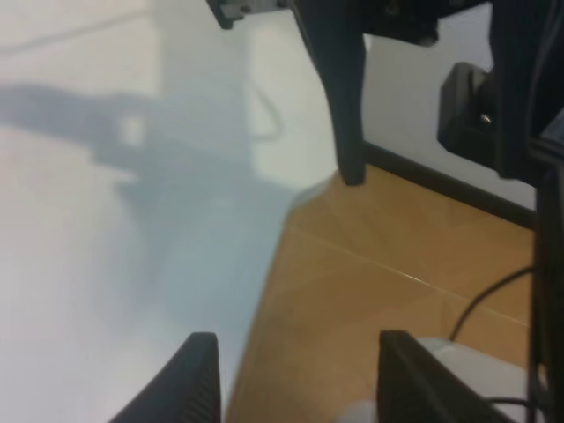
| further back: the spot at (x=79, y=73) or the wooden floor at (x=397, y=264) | the wooden floor at (x=397, y=264) |
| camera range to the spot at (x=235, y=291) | 30.1 cm |
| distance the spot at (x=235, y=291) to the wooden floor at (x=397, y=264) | 130.2 cm |
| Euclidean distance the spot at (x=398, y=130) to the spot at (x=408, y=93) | 16.4 cm |
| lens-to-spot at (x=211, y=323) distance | 28.6 cm |
